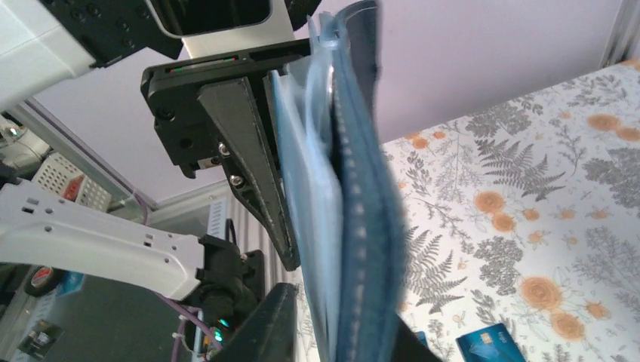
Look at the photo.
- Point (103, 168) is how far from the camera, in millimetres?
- 636mm
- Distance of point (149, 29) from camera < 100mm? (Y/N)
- N
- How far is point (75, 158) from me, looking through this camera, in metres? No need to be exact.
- 0.60m
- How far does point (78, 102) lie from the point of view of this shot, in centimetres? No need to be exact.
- 55cm
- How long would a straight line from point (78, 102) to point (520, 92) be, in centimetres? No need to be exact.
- 83cm
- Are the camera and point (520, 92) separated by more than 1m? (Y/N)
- N
